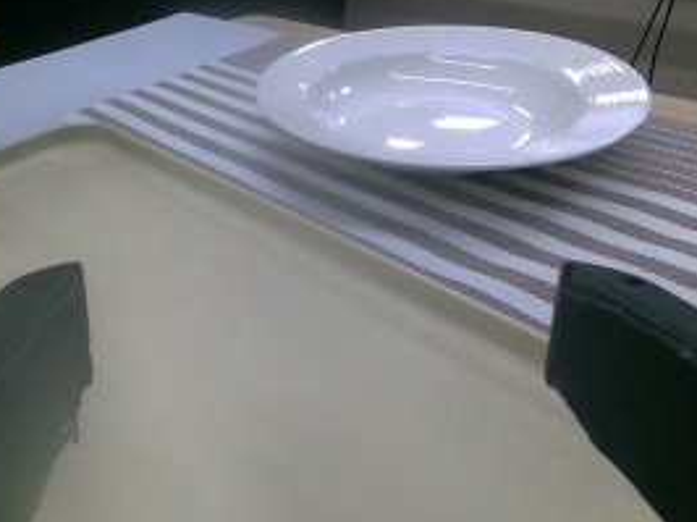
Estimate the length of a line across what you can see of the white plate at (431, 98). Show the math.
Physical size ≈ 20.0 cm
Edges: (258, 99), (648, 99)
Size in pixels = 648 - 258 = 390 px
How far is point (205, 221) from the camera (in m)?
0.281
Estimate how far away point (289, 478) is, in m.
0.167
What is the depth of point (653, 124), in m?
0.338
